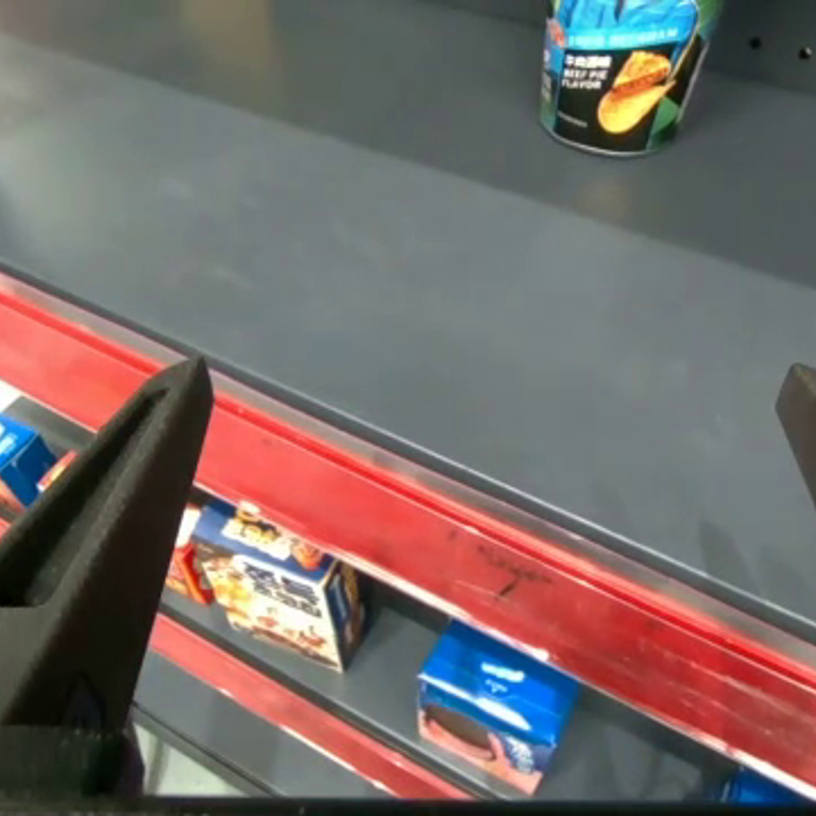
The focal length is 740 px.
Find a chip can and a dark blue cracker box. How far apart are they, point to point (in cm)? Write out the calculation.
Chip can: pixel (624, 48), depth ≈ 31.0 cm
Dark blue cracker box: pixel (499, 699), depth ≈ 47.8 cm
Gap across the image ≈ 34.5 cm
Depth gap = 47.8 - 31.0 = 16.8 cm
Total distance = √(gap across the image² + depth gap²) = √(34.5² + 16.8²) = 38.4 cm
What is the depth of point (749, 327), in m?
0.290
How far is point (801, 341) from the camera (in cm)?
28.7
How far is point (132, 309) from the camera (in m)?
0.288
